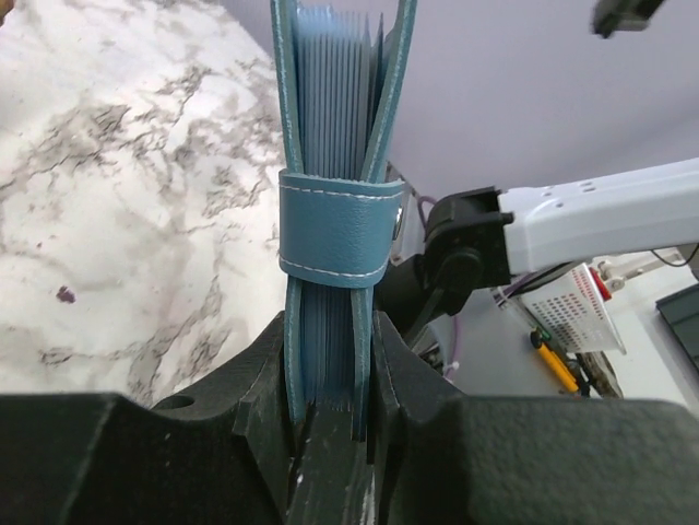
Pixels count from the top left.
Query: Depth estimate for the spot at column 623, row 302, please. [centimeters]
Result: 261.0 centimeters or so.
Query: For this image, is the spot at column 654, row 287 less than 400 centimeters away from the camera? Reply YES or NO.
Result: YES
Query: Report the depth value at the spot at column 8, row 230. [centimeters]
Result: Estimated at 21.2 centimeters.
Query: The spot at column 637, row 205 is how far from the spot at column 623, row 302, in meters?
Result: Straight line: 2.742 meters.
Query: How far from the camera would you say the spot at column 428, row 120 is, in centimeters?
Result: Maybe 61.6 centimeters.
